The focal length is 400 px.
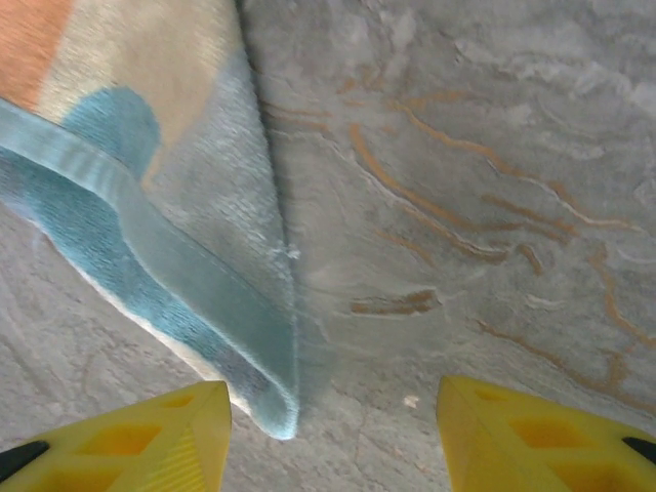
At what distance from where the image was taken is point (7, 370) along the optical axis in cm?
17.5

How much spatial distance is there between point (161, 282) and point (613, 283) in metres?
0.12

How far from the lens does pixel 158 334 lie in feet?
0.45

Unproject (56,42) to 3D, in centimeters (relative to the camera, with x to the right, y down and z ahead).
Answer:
(-8.8, -6.6, 12.8)

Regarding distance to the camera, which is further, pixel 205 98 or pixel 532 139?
pixel 205 98

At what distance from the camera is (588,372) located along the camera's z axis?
0.09 m

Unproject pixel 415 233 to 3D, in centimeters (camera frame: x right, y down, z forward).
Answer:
(2.3, -0.3, 10.5)

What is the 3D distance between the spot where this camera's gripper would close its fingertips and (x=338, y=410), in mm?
27

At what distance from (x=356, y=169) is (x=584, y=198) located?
2.17 inches

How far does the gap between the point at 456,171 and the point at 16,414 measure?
207 mm

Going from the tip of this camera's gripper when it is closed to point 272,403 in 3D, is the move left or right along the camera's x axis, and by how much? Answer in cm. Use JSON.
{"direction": "left", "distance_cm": 1.8}

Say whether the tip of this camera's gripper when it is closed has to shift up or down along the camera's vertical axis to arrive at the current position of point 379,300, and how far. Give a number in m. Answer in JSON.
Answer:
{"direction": "up", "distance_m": 0.021}

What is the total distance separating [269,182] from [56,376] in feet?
0.42

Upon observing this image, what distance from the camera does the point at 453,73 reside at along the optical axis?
0.10 metres

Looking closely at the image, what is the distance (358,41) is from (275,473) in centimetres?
13.1

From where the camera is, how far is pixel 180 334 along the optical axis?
0.426 feet

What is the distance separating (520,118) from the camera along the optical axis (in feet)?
0.31

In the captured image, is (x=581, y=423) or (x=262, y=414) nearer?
(x=581, y=423)

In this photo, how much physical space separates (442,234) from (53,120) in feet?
0.42

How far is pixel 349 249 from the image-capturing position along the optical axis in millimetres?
112

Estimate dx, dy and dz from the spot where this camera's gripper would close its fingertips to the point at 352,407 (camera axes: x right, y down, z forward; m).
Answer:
(0.005, 0.011, 0.022)

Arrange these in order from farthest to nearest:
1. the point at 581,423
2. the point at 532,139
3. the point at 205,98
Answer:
1. the point at 205,98
2. the point at 532,139
3. the point at 581,423

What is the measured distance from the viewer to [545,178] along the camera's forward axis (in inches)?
3.64

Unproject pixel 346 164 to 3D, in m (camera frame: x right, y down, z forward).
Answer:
(0.005, -0.023, 0.110)

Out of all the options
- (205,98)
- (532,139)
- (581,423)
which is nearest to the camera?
(581,423)

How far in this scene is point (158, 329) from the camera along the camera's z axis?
133 mm
